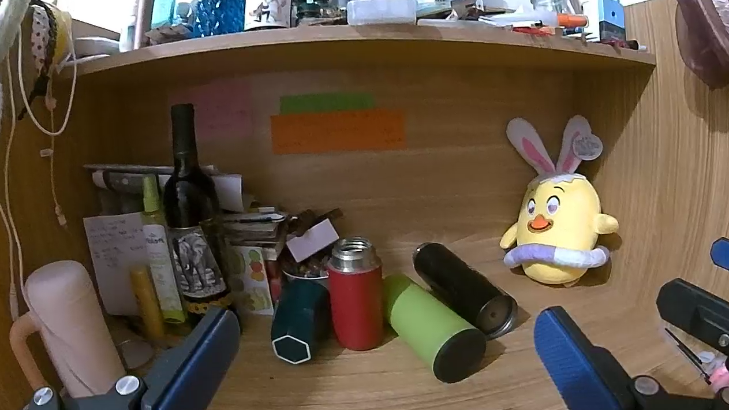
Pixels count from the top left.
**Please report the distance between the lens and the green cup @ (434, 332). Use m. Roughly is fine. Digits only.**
0.34

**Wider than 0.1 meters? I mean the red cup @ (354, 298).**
No

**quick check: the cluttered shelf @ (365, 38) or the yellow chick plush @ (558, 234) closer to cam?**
cluttered shelf

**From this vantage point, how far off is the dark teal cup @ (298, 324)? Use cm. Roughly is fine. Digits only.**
37

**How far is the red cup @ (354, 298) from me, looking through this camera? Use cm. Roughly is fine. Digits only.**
38

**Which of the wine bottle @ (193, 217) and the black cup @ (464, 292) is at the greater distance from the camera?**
black cup

